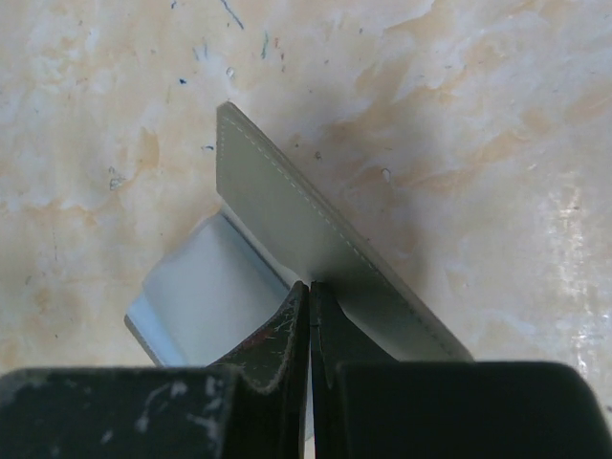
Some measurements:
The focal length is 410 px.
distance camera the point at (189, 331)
0.180m
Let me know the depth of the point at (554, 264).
0.148m
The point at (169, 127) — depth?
0.201m
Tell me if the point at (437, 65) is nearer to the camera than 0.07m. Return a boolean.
False
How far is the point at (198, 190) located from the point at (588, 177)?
0.161m
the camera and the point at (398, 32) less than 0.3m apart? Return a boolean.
True
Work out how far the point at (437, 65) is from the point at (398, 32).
0.021m
